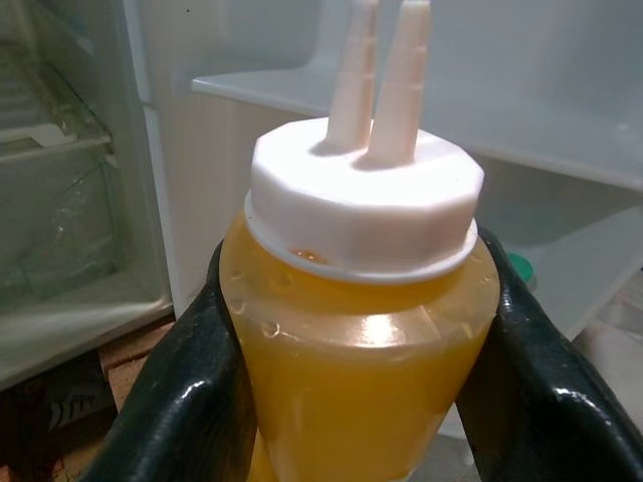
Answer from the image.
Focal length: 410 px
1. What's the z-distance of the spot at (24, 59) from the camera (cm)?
53.0 cm
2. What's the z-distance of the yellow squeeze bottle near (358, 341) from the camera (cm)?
5.5 cm
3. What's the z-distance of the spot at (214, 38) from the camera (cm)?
27.0 cm
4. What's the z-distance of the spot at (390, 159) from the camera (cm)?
6.1 cm
